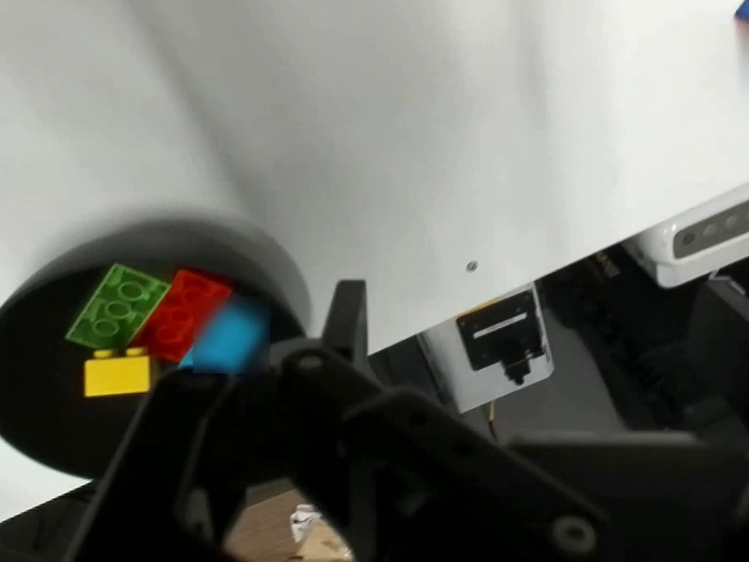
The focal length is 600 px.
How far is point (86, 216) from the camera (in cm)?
31.9
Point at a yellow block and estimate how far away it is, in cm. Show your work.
Position in the image: (115, 374)
Endpoints: (84, 374), (155, 369)
Apparent span = sqrt((155 - 84)^2 + (374 - 369)^2) = 71 px
True span ≈ 3.8 cm
Distance from the camera = focal length * true span / apparent span = 600 * 3.8 / 71 = 32.1 cm
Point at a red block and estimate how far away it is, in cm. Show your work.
Position in the image: (198, 294)
Endpoints: (160, 303), (201, 328)
Apparent span = sqrt((201 - 160)^2 + (328 - 303)^2) = 48 px
True span ≈ 2.7 cm
Distance from the camera = focal length * true span / apparent span = 600 * 2.7 / 48 = 33.8 cm
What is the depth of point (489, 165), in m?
0.360
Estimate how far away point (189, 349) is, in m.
0.350
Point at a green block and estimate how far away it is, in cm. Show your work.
Position in the image: (129, 292)
Endpoints: (92, 295), (141, 327)
Apparent span = sqrt((141 - 92)^2 + (327 - 295)^2) = 59 px
True span ≈ 3.0 cm
Distance from the camera = focal length * true span / apparent span = 600 * 3.0 / 59 = 30.5 cm
